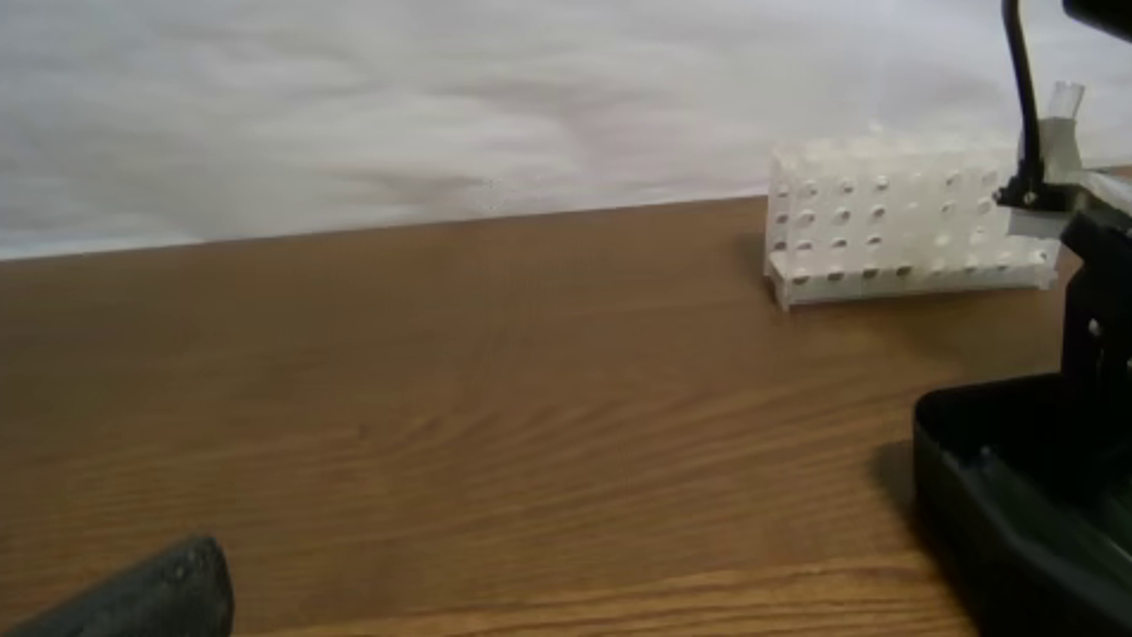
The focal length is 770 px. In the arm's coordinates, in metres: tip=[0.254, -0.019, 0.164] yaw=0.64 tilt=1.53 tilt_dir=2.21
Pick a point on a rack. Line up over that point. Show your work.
Rack: at (900, 224)
Going straight down, the gripper lands: below the image
Gap right in the image ≈ 0.157 m
Gap up in the image ≈ 0.378 m
Image right, in the arm's axes = (cos(yaw), sin(yaw)) = (cos(0.64), sin(0.64)) = (0.802, 0.597)
Image up, in the arm's axes = (-sin(yaw), cos(yaw)) = (-0.597, 0.802)
Move = gap right × image right + gap up × image up = 0.157 × (0.802, 0.597) + 0.378 × (-0.597, 0.802) = (-0.100, 0.397) m
New position = tip + move = (0.254, -0.019) + (-0.100, 0.397) = (0.154, 0.378) m
Length of the move = √((-0.100)² + 0.397²) = 0.409 m
Lined up before moving (within 0.02 m)? 0.409 ≥ 0.02, so no
